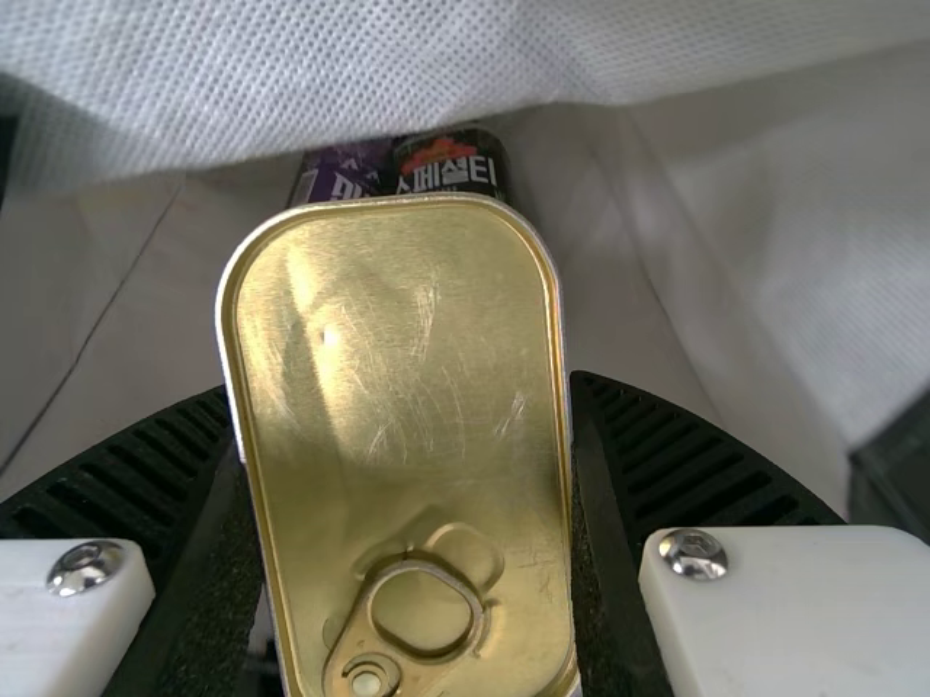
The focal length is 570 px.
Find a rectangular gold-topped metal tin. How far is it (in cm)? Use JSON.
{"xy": [393, 349], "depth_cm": 9.3}
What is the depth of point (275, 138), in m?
0.10
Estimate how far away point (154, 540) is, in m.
0.07
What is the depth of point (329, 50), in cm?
8.4
